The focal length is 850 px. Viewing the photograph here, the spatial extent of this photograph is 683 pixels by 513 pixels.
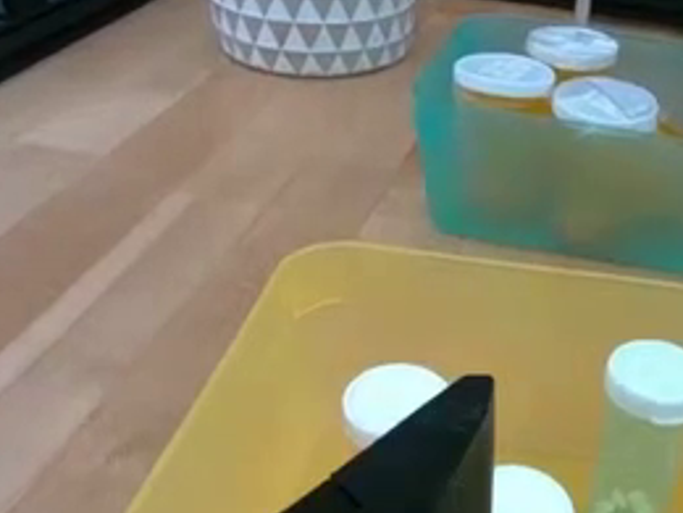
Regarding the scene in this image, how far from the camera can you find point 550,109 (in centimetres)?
37.0

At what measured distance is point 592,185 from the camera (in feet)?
1.16

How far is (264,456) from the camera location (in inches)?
9.86

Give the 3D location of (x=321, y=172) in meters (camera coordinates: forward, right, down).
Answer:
(0.449, -0.008, -0.043)

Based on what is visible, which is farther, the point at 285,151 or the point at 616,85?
the point at 285,151

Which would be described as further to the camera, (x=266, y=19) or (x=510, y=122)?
(x=266, y=19)

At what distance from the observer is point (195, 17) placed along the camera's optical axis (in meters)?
0.65

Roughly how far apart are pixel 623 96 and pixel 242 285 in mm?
182

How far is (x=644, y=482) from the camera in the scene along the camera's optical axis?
0.22 metres

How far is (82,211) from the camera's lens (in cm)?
42.1

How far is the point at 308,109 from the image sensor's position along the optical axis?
0.52 m

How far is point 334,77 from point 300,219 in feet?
0.57

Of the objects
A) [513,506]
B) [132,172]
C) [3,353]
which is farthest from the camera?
[132,172]

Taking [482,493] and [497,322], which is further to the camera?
[497,322]

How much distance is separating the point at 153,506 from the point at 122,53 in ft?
1.47

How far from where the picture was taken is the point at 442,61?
39.9cm

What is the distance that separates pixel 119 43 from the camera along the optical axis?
1.980 ft

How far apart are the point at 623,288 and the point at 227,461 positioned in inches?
4.73

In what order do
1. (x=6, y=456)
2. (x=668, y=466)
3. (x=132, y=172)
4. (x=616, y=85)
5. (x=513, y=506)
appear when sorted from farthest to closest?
(x=132, y=172) > (x=616, y=85) > (x=6, y=456) > (x=668, y=466) > (x=513, y=506)

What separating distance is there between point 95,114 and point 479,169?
240 mm

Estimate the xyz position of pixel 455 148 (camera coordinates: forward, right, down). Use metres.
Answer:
(0.368, 0.050, -0.047)

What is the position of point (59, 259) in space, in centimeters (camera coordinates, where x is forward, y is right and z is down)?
(38.9, -11.3, 0.1)

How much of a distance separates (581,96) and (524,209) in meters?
0.06
